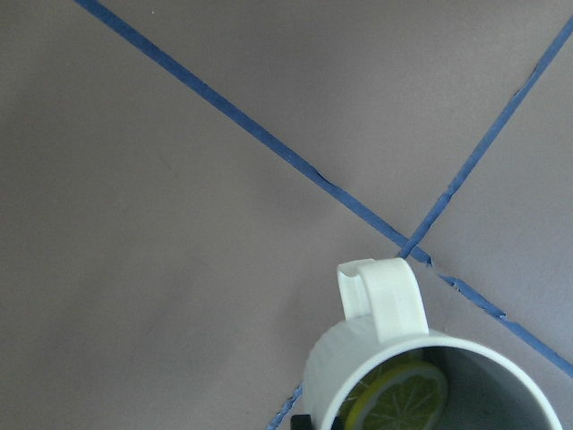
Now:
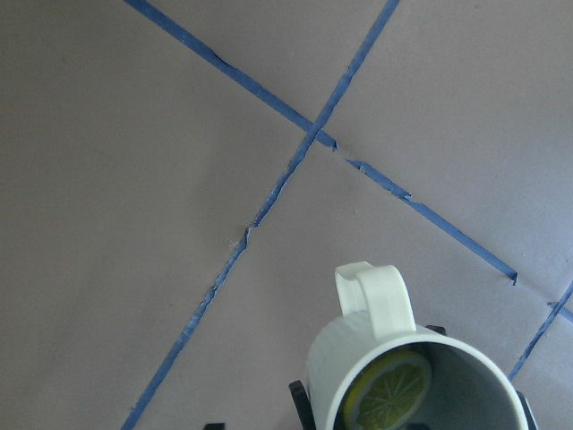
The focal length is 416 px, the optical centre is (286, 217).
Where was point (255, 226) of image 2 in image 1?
hidden
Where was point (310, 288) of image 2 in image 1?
hidden
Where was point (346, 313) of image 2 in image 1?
moved
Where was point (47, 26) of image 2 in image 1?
[166, 145]
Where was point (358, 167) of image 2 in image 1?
[452, 284]
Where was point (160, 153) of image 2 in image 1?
[256, 264]
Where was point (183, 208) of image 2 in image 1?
[273, 318]
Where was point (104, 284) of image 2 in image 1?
[189, 388]
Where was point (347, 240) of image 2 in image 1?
hidden
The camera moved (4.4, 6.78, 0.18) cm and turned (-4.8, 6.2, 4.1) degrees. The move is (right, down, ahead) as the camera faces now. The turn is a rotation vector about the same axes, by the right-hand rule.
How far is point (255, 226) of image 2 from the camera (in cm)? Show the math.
In image 1: hidden, so can't triangulate
Estimated depth ≈ 38.6 cm
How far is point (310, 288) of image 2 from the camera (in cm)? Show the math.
In image 1: hidden, so can't triangulate
Estimated depth ≈ 41.6 cm
